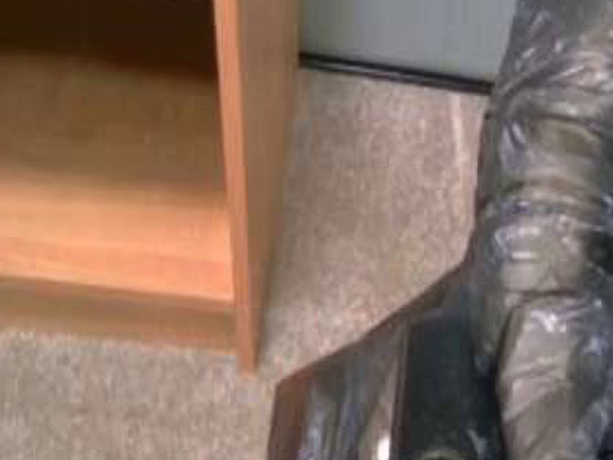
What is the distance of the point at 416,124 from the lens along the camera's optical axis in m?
0.818

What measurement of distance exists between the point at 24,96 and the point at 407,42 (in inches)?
15.06

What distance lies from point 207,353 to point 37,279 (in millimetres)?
140

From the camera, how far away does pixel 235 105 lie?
17.84 inches

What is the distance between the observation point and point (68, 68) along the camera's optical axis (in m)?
0.743

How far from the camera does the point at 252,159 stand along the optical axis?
0.516 metres

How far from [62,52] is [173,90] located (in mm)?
107

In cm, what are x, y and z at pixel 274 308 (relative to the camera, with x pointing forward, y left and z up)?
(67.5, 2.5, -5.4)

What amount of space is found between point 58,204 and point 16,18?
0.638 ft

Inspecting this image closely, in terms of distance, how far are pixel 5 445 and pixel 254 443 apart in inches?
7.32

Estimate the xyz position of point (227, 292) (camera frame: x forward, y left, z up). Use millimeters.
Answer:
(605, 59, -38)

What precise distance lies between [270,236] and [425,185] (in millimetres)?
198

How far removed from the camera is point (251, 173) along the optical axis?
0.522 m

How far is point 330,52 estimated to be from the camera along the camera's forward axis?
2.785 ft

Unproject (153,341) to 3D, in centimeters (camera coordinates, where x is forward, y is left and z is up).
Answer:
(67.2, 12.8, -7.4)

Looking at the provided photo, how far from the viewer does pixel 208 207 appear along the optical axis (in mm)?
657

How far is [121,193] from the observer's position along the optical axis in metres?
0.663

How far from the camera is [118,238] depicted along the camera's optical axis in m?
0.638
